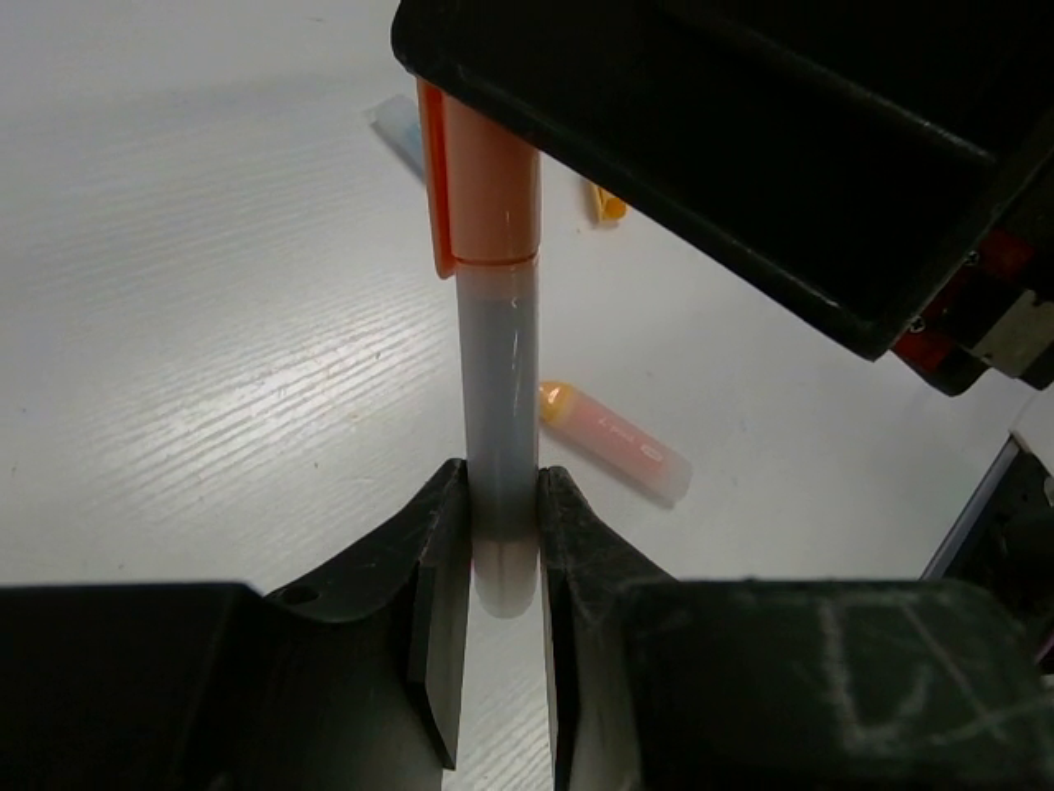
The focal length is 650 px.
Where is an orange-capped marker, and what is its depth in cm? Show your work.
Pixel: (577, 416)
Endpoints: (601, 457), (625, 419)
Size in pixels = sqrt((625 - 601)**2 + (457 - 419)**2) = 45 px
True size ~ 2.2 cm
Distance from the camera = focal length * true size / size in pixels = 650 * 2.2 / 45 = 31.8 cm
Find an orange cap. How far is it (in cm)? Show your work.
Pixel: (481, 172)
Endpoints: (426, 180), (538, 169)
Size in pixels = sqrt((538 - 426)**2 + (180 - 169)**2) = 113 px
True size ~ 1.8 cm
Distance from the camera = focal length * true size / size in pixels = 650 * 1.8 / 113 = 10.4 cm
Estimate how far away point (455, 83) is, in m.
0.089
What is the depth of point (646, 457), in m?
0.318
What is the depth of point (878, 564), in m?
0.377
